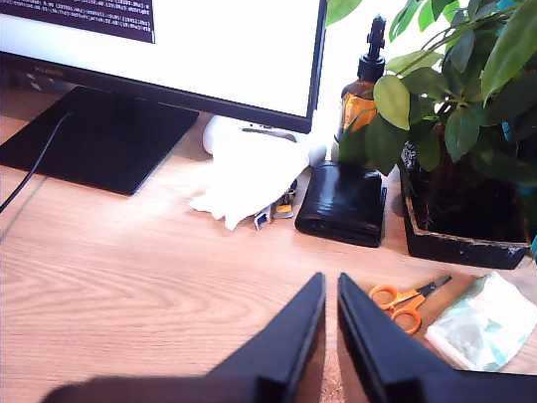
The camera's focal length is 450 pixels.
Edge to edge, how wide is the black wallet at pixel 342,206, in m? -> About 0.088 m.
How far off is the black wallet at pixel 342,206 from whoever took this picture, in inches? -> Estimated at 19.5 in.
